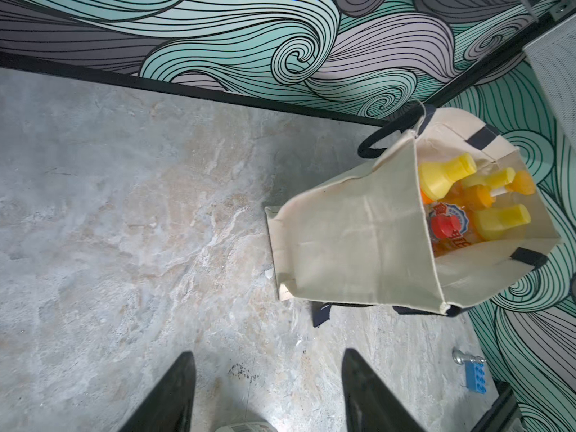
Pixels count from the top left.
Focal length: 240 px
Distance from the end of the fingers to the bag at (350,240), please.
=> 19.8 cm
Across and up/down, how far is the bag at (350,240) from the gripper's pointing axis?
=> 9.1 cm to the right / 5.2 cm down
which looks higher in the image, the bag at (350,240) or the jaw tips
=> the bag at (350,240)
